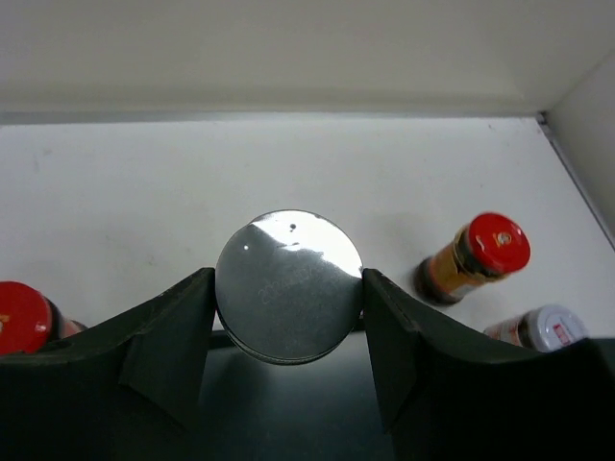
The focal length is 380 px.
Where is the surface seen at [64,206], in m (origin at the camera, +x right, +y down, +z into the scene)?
(-0.276, -0.035, 0.436)

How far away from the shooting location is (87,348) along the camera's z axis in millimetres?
73

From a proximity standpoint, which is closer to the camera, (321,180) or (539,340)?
(539,340)

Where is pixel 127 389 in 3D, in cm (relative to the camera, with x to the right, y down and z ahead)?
(-3.6, 3.2, 7.7)

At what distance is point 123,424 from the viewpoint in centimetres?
7.5

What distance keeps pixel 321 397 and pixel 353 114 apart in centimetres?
42.0

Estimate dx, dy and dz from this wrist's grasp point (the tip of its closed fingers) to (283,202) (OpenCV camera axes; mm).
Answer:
(-17, -61, 346)

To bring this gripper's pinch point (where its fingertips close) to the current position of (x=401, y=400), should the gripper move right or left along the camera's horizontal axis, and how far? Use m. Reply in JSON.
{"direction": "right", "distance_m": 0.030}

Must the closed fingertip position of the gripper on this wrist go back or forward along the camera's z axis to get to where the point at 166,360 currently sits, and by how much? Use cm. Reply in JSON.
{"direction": "back", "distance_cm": 5.2}

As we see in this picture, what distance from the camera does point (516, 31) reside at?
529mm

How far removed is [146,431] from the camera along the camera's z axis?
0.085 m

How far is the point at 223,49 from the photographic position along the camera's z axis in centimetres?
46.9

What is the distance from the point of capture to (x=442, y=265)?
41.9 centimetres

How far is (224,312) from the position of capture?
136mm

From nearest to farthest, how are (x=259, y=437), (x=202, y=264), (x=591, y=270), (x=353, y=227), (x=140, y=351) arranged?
(x=140, y=351) → (x=259, y=437) → (x=202, y=264) → (x=353, y=227) → (x=591, y=270)

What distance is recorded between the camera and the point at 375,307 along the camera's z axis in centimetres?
12.4

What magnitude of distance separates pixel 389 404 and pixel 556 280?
541 mm

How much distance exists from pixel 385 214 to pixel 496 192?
0.201 meters

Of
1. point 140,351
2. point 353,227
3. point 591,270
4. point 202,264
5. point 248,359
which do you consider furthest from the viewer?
point 591,270

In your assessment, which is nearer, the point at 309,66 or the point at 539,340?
the point at 539,340

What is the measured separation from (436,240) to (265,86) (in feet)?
1.069

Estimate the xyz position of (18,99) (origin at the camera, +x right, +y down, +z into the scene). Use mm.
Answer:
(-365, -177, 480)

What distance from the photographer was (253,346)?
133mm

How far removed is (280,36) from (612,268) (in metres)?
0.587

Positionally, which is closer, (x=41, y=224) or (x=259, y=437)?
(x=259, y=437)

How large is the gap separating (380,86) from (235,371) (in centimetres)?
45.9

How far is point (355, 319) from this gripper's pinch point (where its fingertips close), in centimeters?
3.1
